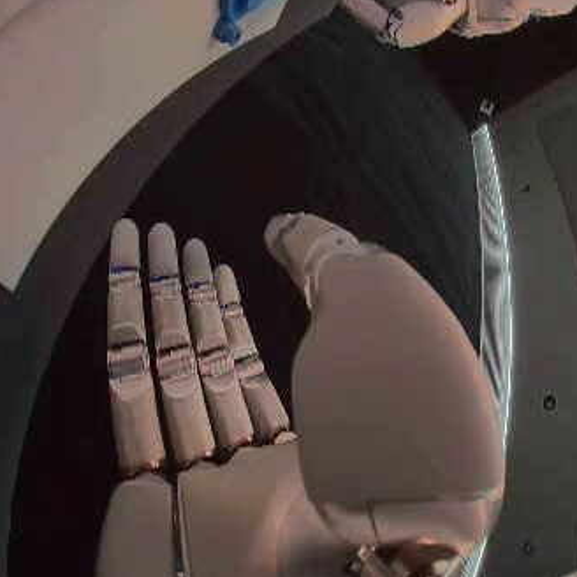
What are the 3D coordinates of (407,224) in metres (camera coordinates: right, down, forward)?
(0.571, -0.254, 1.047)

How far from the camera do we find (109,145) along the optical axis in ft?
0.463

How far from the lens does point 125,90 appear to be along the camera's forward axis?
12.0 centimetres

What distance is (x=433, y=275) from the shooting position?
3.707ft

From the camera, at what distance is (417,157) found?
1.214 metres

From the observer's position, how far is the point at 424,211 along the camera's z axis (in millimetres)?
1165

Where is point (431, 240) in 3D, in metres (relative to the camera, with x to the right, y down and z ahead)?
(0.796, -0.224, 1.169)

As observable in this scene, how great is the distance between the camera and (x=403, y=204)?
1.051 m

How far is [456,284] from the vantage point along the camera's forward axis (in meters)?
1.284

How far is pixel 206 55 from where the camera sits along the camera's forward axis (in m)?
0.184

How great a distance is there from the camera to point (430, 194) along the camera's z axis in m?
1.233

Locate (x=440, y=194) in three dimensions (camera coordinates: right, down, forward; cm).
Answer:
(98.6, -50.5, 131.5)
